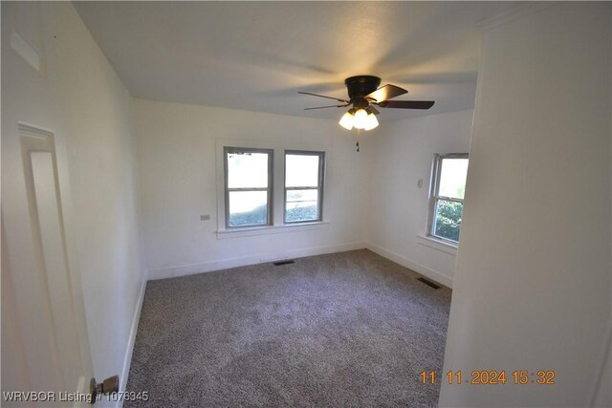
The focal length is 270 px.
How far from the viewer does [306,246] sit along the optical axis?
4.53 meters

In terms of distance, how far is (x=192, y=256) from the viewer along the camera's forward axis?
374cm

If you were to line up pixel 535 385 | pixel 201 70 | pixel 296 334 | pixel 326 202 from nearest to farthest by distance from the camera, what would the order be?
pixel 535 385 → pixel 201 70 → pixel 296 334 → pixel 326 202

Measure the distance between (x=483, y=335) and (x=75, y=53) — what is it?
240 centimetres

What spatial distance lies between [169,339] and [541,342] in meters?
2.66

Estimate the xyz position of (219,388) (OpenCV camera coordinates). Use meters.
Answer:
(-0.63, 1.34, 1.93)

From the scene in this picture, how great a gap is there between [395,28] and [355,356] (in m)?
2.39

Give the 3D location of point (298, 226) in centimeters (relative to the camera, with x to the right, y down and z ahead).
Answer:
(-12, 38, 439)

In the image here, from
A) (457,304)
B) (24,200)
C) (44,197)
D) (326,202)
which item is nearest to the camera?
(24,200)

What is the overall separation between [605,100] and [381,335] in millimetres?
2331

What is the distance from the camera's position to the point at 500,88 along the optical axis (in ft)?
3.99

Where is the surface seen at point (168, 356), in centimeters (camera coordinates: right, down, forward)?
(-114, 127, 221)

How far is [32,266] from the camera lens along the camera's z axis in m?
0.52

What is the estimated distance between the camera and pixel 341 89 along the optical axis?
253 centimetres

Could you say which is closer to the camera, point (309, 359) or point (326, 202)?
point (309, 359)

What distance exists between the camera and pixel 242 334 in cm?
252

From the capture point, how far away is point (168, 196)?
349 cm

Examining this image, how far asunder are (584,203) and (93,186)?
220cm

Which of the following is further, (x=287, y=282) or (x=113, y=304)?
(x=287, y=282)

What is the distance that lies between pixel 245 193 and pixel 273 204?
466 millimetres

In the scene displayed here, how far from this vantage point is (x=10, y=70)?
468 mm

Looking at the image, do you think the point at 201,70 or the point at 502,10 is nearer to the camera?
the point at 502,10

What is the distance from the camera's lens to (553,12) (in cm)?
104
